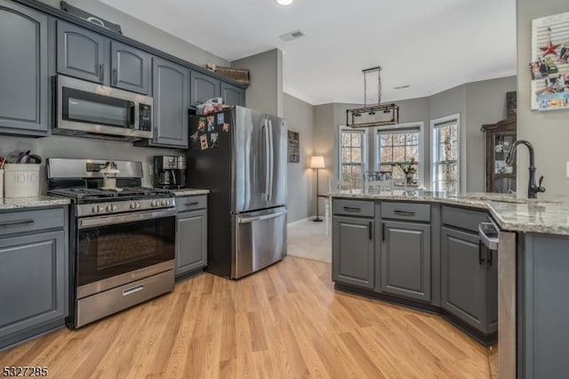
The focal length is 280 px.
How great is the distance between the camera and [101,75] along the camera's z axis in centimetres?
241

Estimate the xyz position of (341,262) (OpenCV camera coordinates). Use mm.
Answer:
(534, 675, 2574)

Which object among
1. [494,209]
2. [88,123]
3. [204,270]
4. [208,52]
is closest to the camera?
[494,209]

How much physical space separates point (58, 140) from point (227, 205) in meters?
1.57

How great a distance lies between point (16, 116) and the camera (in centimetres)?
194

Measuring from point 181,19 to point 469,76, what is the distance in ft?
16.2

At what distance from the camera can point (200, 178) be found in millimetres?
3162

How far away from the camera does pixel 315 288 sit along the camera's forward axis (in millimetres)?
2717

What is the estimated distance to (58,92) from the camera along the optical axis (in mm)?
2113

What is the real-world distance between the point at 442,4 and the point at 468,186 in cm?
358

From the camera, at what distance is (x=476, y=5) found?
9.50 ft

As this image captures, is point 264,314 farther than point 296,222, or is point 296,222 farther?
point 296,222

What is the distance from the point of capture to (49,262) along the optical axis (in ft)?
6.12

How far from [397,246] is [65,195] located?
8.54 ft

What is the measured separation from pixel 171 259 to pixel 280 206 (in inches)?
56.8

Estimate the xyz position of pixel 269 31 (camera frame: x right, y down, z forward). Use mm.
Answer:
(-174, -1874, 3283)

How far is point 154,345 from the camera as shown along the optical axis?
1.79m

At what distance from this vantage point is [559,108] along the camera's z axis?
6.54 feet

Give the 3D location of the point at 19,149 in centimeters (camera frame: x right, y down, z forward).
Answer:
(-208, -32, 216)

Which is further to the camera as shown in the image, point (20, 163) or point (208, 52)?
point (208, 52)

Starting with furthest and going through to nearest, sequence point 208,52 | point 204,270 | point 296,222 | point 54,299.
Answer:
point 296,222
point 208,52
point 204,270
point 54,299

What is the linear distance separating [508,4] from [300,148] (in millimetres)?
4056

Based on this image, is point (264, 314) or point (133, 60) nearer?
point (264, 314)
